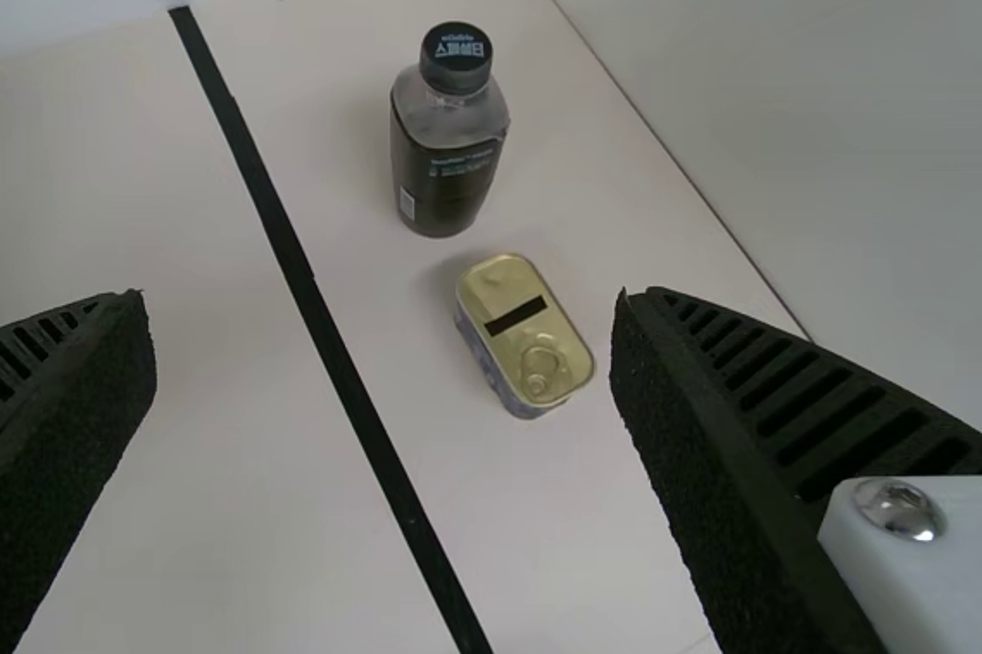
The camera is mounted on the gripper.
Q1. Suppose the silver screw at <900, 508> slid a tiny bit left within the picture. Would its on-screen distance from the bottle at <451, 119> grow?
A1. No

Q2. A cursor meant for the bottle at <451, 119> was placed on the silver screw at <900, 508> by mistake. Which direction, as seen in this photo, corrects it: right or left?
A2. Left

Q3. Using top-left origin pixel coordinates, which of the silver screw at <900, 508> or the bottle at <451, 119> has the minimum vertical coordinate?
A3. The bottle

